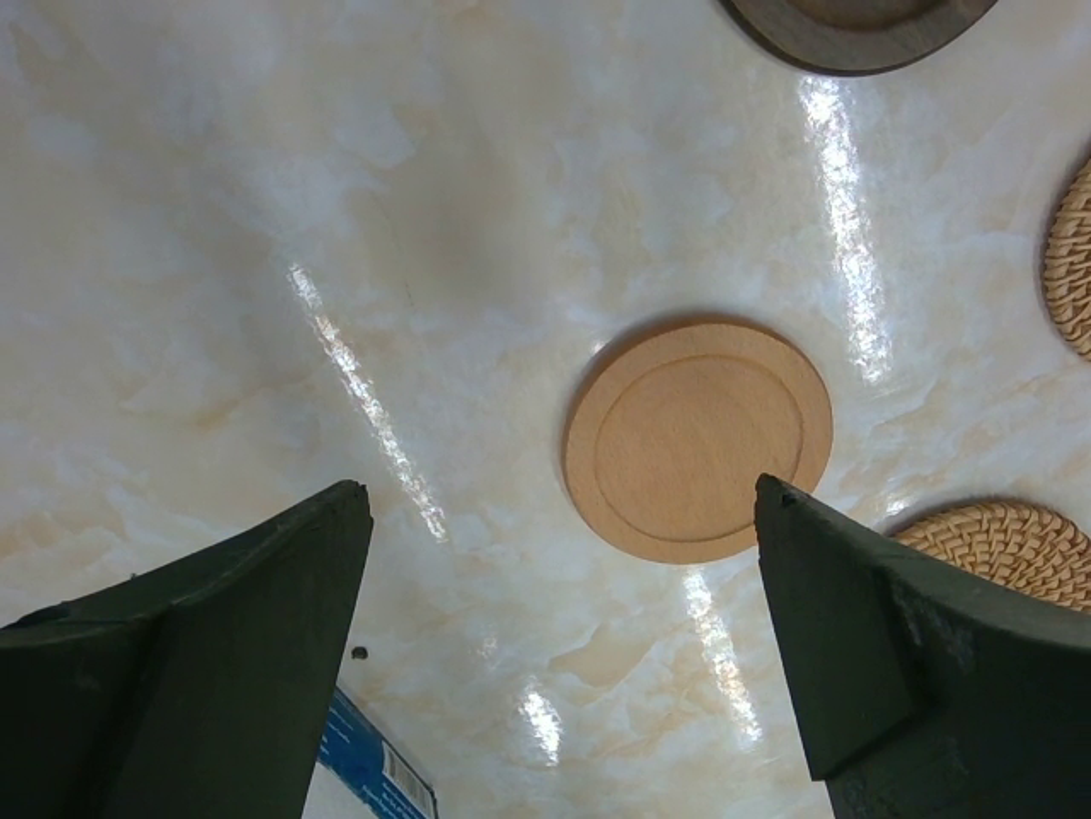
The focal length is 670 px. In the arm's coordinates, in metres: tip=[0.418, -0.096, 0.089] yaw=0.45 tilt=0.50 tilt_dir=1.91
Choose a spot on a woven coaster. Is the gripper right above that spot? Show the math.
Woven coaster: at (1016, 545)
Spot straight below the gripper: (547, 391)
Error right in the image ≈ 0.174 m
Error up in the image ≈ -0.066 m
Image right, in the arm's axes = (cos(yaw), sin(yaw)) = (cos(0.45), sin(0.45)) = (0.900, 0.435)
Image up, in the arm's axes = (-sin(yaw), cos(yaw)) = (-0.435, 0.900)
Move = error right * image right + error up * image up = 0.174 * (0.900, 0.435) + (-0.066) * (-0.435, 0.900) = (0.185, 0.016) m
Target = tip + move = (0.418, -0.096) + (0.185, 0.016) = (0.603, -0.080) m
Distance to move = sqrt(0.185^2 + 0.016^2) = 0.186 m
Lined up (within 0.02 m)? 0.186 >= 0.02, so no
